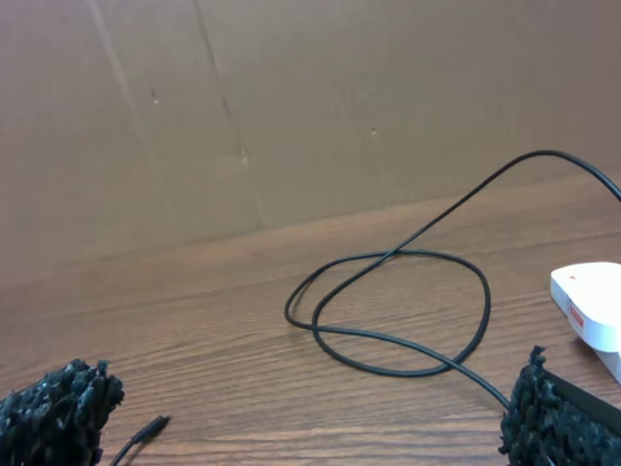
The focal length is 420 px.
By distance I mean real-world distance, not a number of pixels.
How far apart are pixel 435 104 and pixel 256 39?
25.3 centimetres

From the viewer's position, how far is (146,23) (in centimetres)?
55.6

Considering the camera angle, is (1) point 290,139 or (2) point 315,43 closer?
(2) point 315,43

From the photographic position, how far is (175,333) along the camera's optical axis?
0.461 metres

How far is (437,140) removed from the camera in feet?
1.908

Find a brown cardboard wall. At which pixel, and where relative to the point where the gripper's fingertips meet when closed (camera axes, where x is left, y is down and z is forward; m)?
(225, 105), offset (0.119, -0.214, 0.495)

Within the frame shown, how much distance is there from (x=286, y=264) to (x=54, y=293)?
37.3 centimetres

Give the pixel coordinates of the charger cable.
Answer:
[399,341]

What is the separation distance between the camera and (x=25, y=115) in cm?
62.3

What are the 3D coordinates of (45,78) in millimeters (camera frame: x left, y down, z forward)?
(380, -222, 598)

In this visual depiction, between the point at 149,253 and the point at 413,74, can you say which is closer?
the point at 413,74

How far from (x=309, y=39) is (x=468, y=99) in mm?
224

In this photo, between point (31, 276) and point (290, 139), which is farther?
point (31, 276)

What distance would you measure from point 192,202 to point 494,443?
528 mm

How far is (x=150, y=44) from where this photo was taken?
56.6 cm

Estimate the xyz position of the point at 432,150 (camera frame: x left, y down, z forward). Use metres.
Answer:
(-0.172, -0.115, 0.588)

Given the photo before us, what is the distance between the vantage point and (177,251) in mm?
666

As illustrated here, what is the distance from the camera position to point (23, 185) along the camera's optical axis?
67.2 cm

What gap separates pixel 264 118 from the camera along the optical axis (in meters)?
0.593
